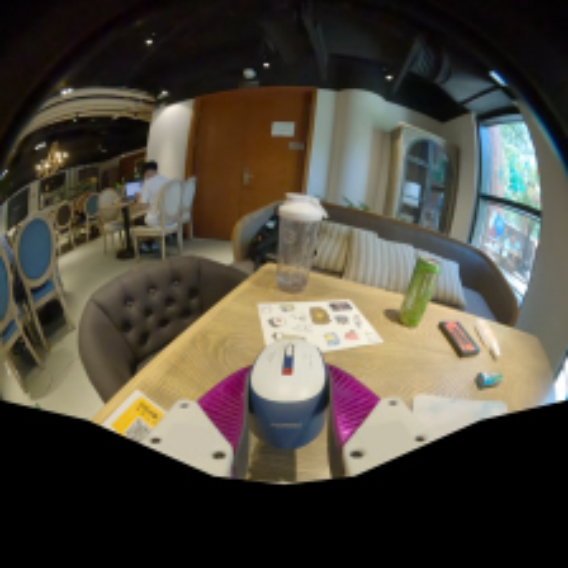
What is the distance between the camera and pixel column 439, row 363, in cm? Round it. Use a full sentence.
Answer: The distance between the lens and pixel column 439, row 363 is 32 cm.
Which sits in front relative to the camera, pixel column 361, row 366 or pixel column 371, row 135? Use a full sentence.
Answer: Measured from the camera, the closer of pixel column 361, row 366 and pixel column 371, row 135 is pixel column 361, row 366.
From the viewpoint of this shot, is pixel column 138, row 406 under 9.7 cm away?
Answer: no
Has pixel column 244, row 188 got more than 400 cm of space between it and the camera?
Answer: no
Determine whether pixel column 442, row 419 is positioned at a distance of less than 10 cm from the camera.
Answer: no
